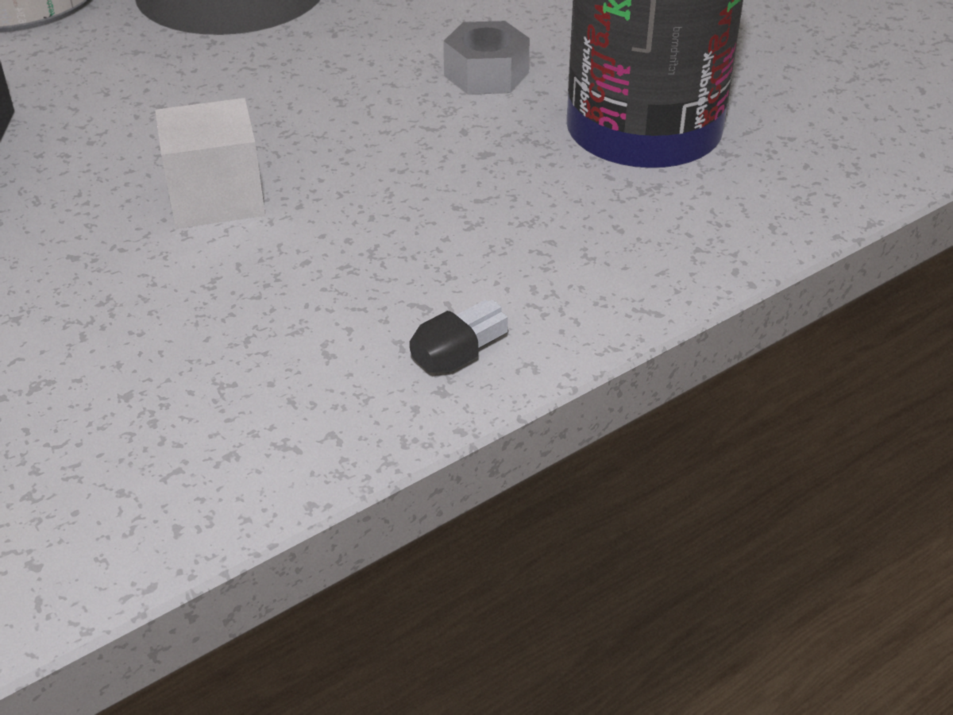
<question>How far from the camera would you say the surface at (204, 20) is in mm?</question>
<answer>approximately 582 millimetres</answer>
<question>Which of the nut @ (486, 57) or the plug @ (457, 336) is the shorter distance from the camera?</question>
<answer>the plug</answer>
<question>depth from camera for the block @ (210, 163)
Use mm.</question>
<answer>approximately 463 millimetres</answer>
